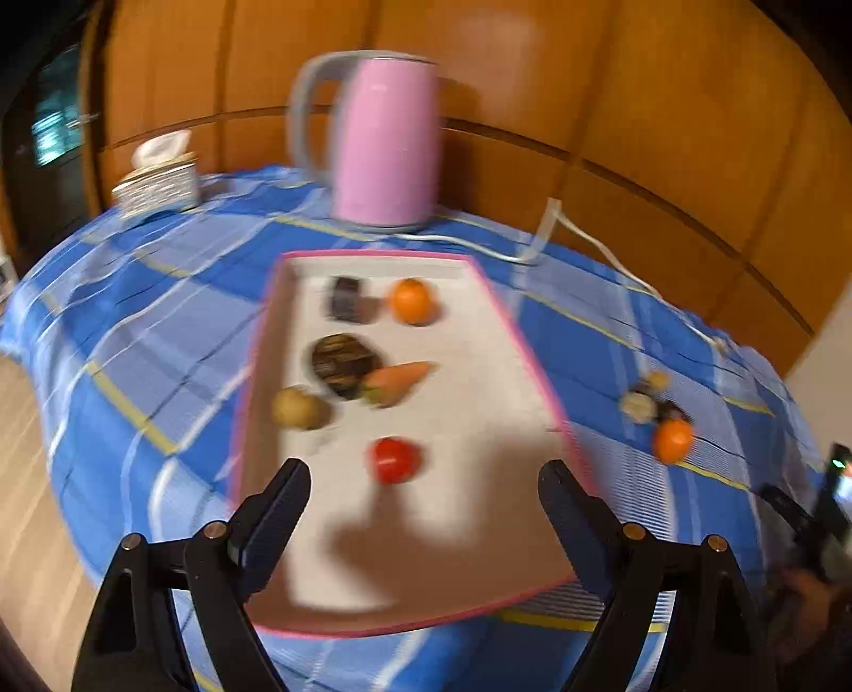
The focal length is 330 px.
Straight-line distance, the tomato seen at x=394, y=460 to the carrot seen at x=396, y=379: 6.0 cm.
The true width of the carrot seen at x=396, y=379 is 2.3 cm.
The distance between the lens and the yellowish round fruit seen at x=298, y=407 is 17.7 cm.
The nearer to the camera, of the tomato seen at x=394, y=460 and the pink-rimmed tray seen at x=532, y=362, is the tomato.
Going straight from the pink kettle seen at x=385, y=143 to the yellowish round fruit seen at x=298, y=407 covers 31.2 cm.
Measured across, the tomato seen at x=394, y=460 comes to 2.8 cm.
